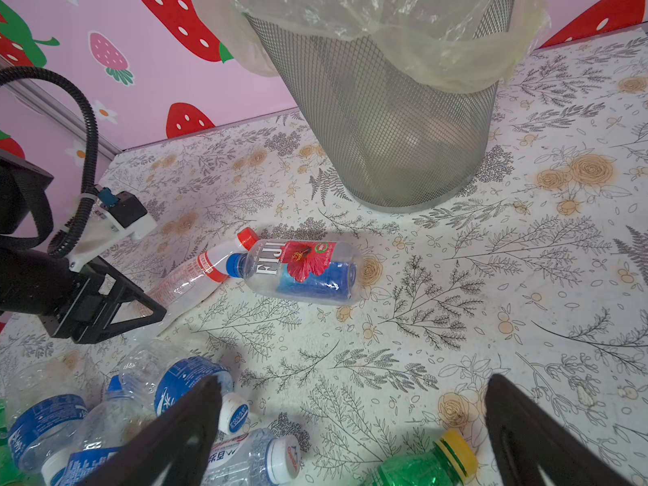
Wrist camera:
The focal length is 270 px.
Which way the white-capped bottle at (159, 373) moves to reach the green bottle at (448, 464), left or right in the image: right.
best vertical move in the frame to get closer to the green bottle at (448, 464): down
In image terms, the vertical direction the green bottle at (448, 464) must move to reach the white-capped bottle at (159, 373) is up.
